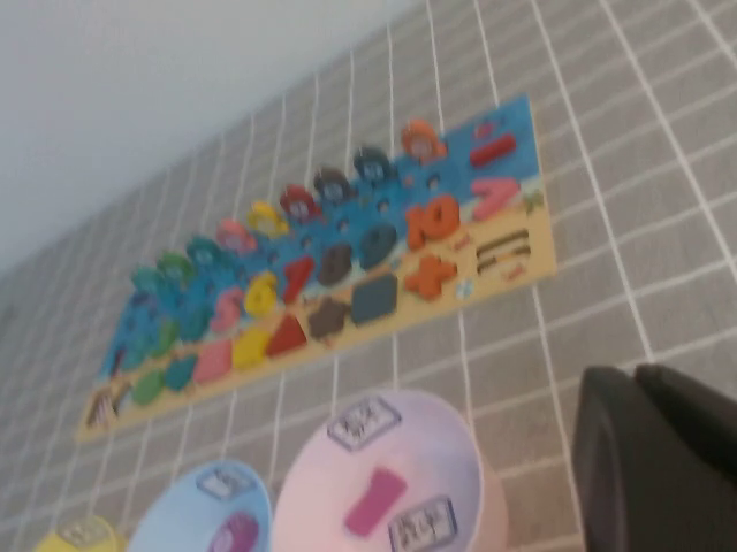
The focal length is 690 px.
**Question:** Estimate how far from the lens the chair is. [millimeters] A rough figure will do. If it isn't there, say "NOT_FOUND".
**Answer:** NOT_FOUND

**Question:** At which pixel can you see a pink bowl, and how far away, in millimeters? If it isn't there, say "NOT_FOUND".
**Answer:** [312, 472], 369 millimeters

